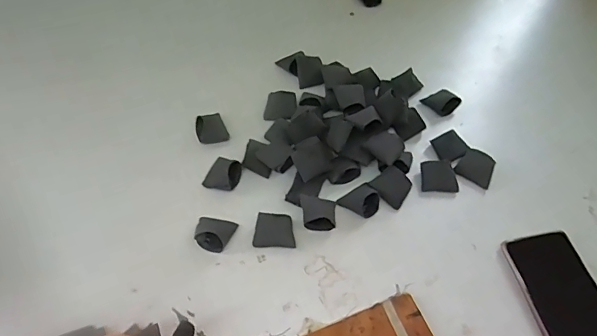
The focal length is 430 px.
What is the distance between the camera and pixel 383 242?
458 millimetres

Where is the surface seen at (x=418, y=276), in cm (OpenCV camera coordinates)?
(12.3, 11.1, 44.0)

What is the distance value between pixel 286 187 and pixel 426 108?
0.22 m

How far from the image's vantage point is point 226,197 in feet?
1.57

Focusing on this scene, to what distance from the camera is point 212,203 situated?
1.550ft

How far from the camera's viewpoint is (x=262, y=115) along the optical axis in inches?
21.33

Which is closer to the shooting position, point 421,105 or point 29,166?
point 29,166

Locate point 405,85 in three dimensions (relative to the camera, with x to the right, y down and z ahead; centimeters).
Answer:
(14.0, -10.8, 56.6)

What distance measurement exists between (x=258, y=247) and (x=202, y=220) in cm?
6.8

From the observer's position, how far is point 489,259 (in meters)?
0.45

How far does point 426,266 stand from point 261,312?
0.17 metres

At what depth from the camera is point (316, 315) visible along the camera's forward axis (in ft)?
1.35

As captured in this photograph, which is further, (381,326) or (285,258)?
(285,258)

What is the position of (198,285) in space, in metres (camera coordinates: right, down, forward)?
(-0.099, 0.116, 0.424)

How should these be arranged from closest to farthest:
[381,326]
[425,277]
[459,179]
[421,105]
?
1. [381,326]
2. [425,277]
3. [459,179]
4. [421,105]

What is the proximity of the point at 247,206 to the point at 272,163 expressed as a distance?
0.06m

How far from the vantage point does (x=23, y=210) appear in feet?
1.53

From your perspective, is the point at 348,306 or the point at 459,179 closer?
the point at 348,306

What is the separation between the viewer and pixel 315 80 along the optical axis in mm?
584

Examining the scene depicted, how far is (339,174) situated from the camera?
1.601 ft

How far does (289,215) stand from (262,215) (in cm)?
3.2

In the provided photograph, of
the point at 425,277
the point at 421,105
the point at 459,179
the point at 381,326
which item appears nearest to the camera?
the point at 381,326

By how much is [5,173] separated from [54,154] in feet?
0.18
